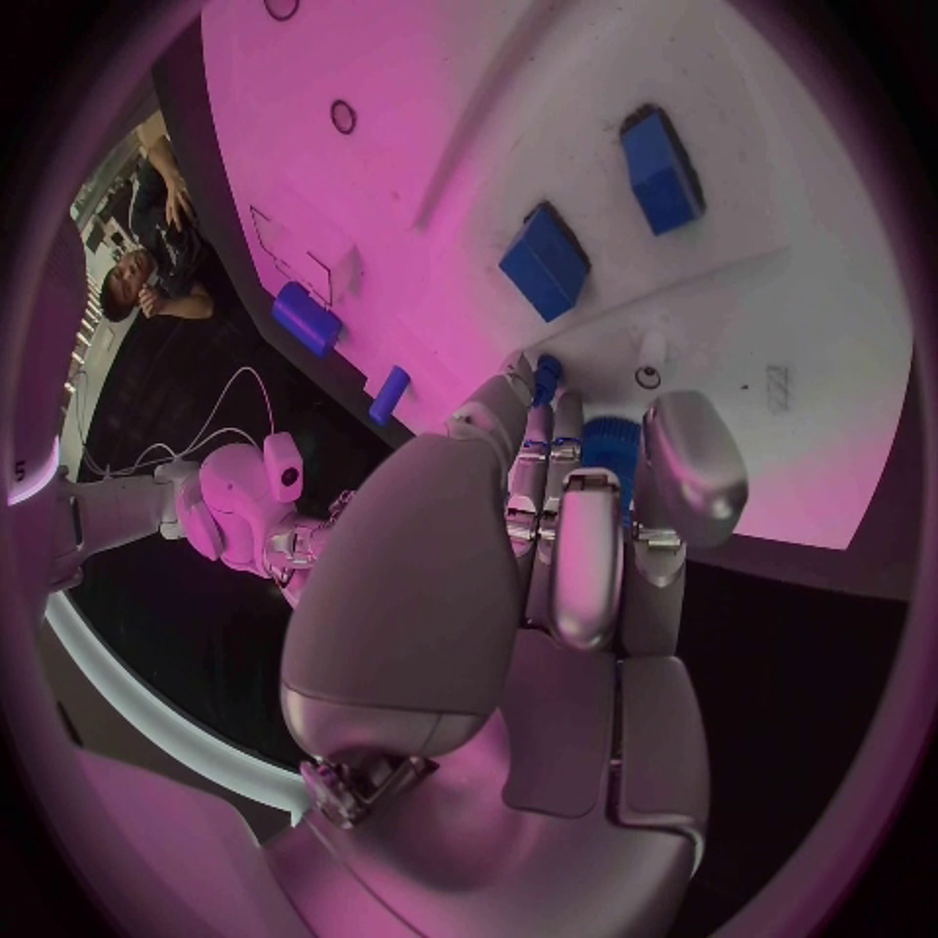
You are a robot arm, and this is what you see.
**If the blue block located at (542,262) and the blue cylinder located at (294,307) swapped places, would the blue block located at (542,262) end up farther right in the picture?**
no

**With x set to the blue cylinder located at (294,307)'s center column, would img[:, x:] contain the blue block located at (542,262)'s center?**
yes

**Lowering the maximum range of a depth filter until one of the blue block located at (542,262) or the blue cylinder located at (294,307) is dropped, which goes first?**
the blue cylinder

